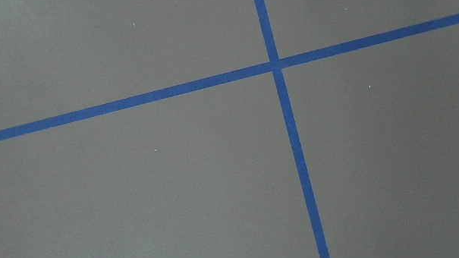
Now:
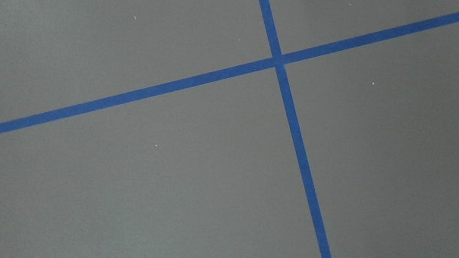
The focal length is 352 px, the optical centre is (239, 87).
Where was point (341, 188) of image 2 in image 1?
[340, 191]
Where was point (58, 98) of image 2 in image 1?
[58, 104]
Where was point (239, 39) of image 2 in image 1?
[236, 44]
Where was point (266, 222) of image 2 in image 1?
[265, 226]
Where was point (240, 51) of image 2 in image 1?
[238, 56]
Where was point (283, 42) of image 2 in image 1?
[280, 46]
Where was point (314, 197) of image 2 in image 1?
[313, 201]
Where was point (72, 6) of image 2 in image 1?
[71, 14]
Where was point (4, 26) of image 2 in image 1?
[4, 34]
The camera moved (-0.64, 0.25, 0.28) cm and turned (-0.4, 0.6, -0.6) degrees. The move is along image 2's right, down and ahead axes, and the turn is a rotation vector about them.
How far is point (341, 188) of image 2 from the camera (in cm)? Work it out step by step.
Match in image 1: (340, 191)
Lens distortion: small
With the camera's turn undone = (340, 191) rotated by (0.4, -0.6, 0.6) degrees = (335, 189)
Shift in x = 335 - 341 = -6 px, too small to triangulate
Estimated depth ≈ 36.4 cm
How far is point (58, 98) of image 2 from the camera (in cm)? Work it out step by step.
Match in image 1: (58, 104)
Lens distortion: small
With the camera's turn undone = (58, 104) rotated by (0.4, -0.6, 0.6) degrees = (53, 100)
Shift in x = 53 - 58 = -5 px, too small to triangulate
Estimated depth ≈ 35.5 cm
